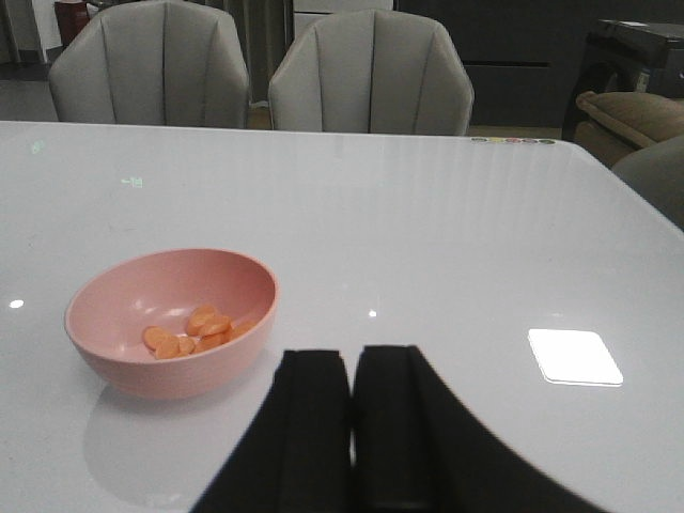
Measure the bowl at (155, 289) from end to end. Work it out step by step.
Physical size: about 12.6 cm
Opposite edges: (65, 323), (273, 323)
Apparent size = 273 - 65 = 208 px
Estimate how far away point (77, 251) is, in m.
0.521
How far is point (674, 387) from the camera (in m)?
0.372
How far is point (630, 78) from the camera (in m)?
1.691
